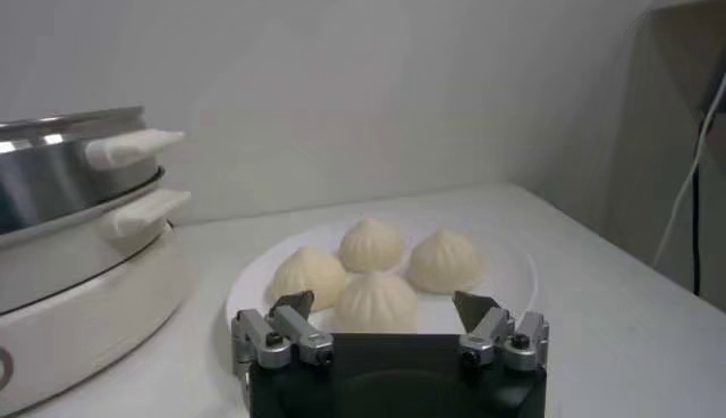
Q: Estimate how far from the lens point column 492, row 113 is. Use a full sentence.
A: The camera's distance to point column 492, row 113 comes out to 25.2 in.
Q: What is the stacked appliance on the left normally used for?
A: It is normally used for steaming food.
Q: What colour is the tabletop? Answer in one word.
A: White
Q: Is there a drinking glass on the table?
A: No, there is no drinking glass on the table.
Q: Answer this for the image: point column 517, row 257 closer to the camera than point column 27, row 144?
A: No.
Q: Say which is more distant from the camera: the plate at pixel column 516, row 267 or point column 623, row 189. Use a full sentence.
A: Of the pair the plate at pixel column 516, row 267 and point column 623, row 189, the one farther out is point column 623, row 189.
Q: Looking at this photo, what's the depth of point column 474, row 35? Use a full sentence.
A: The depth of point column 474, row 35 is 23.4 in.
